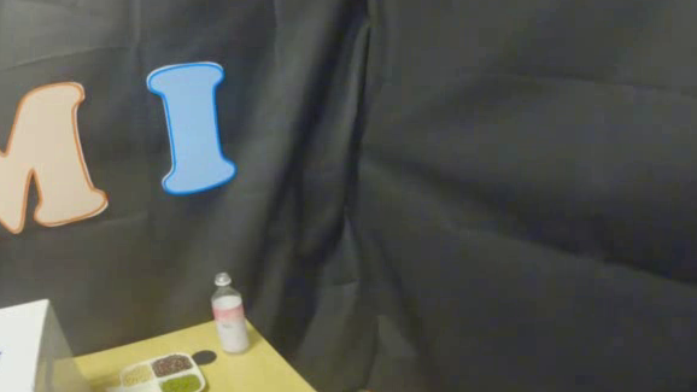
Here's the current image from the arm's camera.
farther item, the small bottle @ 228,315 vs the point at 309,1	the point at 309,1
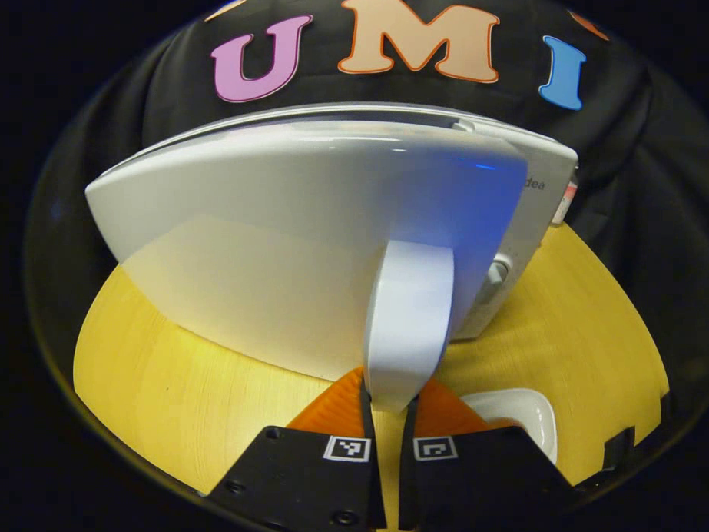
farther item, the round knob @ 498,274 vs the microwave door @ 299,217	the round knob
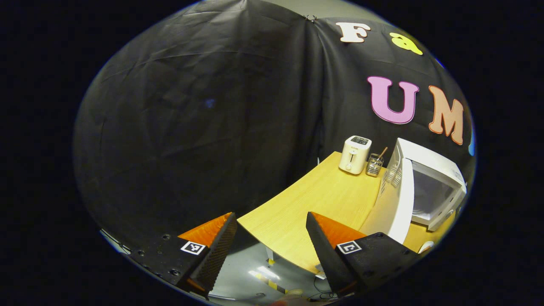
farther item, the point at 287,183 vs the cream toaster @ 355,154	the point at 287,183
